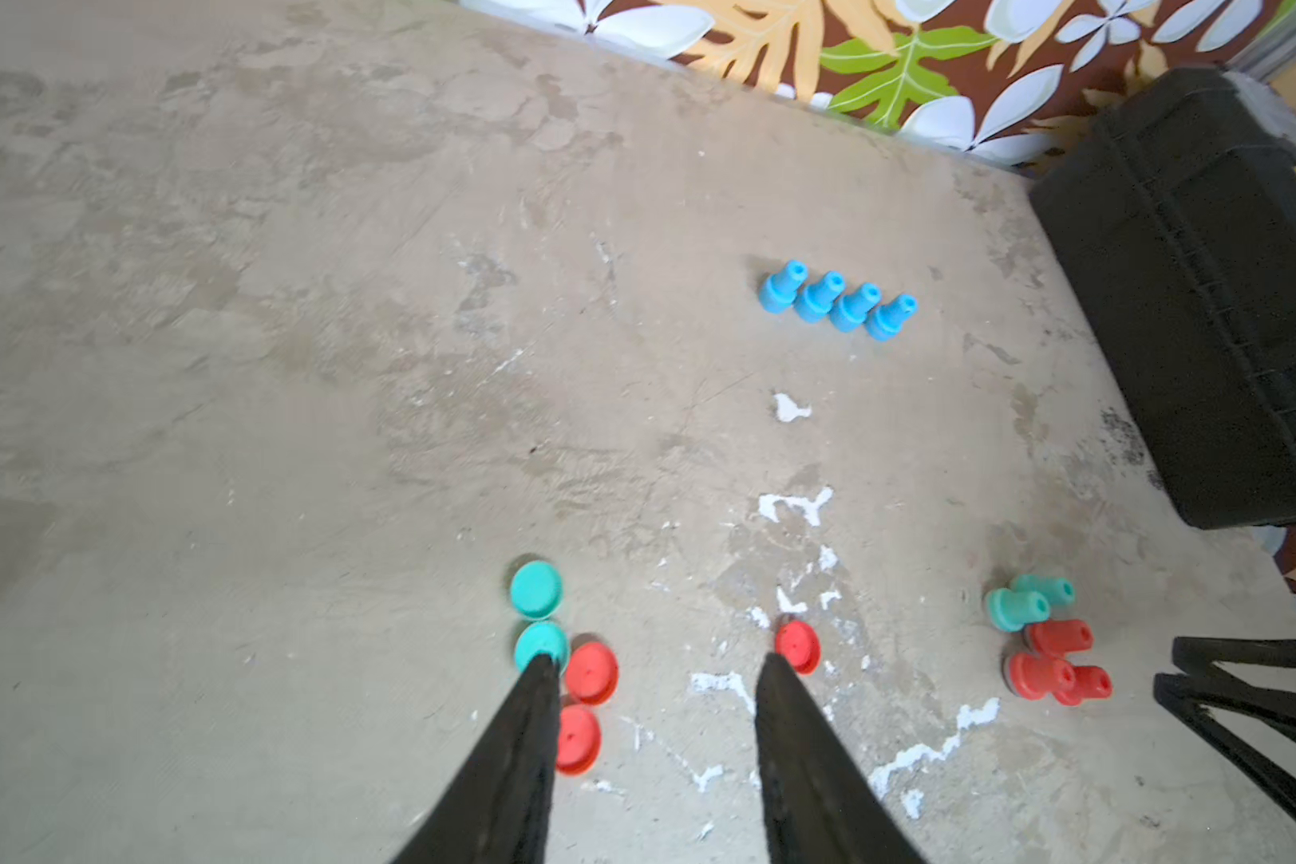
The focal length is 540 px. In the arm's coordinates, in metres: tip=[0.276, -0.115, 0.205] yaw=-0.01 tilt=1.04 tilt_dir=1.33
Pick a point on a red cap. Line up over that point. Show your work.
Red cap: at (592, 664)
Where the gripper would land: (510, 703)
Gap right in the image ~ 0.038 m
Gap up in the image ~ 0.015 m
Image right, in the arm's axes = (cos(yaw), sin(yaw)) = (cos(-0.01), sin(-0.01)) = (1.000, -0.010)
Image up, in the arm's axes = (-sin(yaw), cos(yaw)) = (0.010, 1.000)
Move = gap right * image right + gap up * image up = 0.038 * (1.000, -0.010) + 0.015 * (0.010, 1.000) = (0.038, 0.015) m
Target = tip + move = (0.276, -0.115) + (0.038, 0.015) = (0.314, -0.100) m
Length of the move = sqrt(0.038**2 + 0.015**2) = 0.041 m
Lined up before the move (within 0.02 m)? 0.041 >= 0.02, so no
